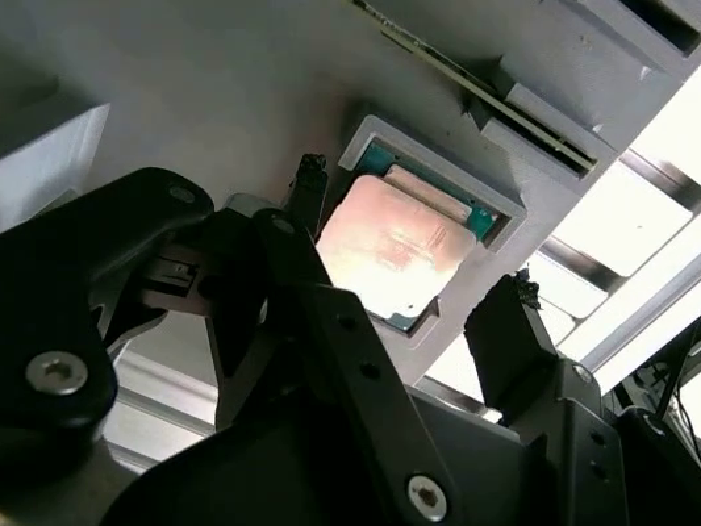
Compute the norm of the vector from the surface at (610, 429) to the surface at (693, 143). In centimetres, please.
11.3 cm
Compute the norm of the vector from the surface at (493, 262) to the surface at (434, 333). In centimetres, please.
3.7 cm
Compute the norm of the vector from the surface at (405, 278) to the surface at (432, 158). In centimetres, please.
4.0 cm
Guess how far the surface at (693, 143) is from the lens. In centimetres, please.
16.1 cm
